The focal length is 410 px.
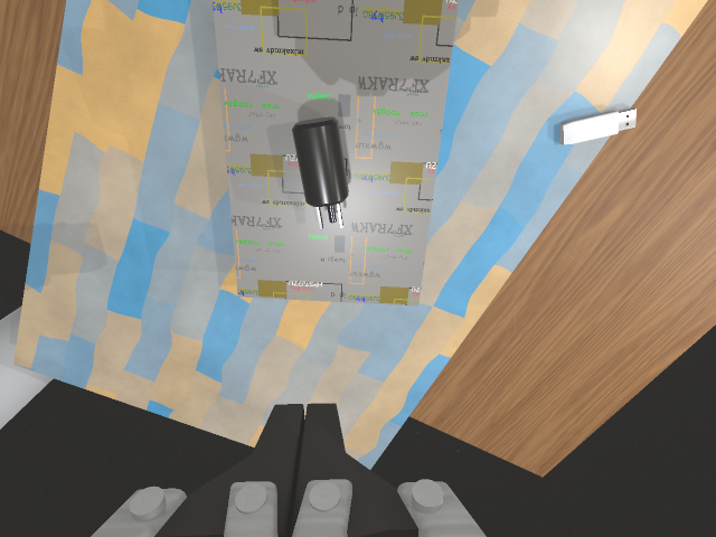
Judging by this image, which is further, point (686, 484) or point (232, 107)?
point (686, 484)

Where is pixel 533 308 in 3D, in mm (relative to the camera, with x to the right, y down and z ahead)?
(149, 34, 344)

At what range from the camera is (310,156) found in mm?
226

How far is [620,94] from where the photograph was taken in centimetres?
27.2

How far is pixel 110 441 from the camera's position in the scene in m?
1.647

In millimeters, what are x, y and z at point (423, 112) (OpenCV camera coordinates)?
(40, -95, 247)

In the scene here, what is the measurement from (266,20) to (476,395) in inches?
13.59

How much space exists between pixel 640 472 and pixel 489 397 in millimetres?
1801

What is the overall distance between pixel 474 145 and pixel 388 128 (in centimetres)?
7.4

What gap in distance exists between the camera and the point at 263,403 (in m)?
0.392

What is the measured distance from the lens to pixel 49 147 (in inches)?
11.53

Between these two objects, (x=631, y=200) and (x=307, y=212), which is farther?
(x=631, y=200)

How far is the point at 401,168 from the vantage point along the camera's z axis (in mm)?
261

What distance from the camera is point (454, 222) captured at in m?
0.312

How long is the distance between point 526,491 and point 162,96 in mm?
1997

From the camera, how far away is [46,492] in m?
1.788

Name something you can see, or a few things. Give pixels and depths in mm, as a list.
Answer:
- USB stick (596,125): 274 mm
- book (382,133): 252 mm
- plug (321,165): 227 mm

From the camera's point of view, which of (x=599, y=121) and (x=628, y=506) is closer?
(x=599, y=121)
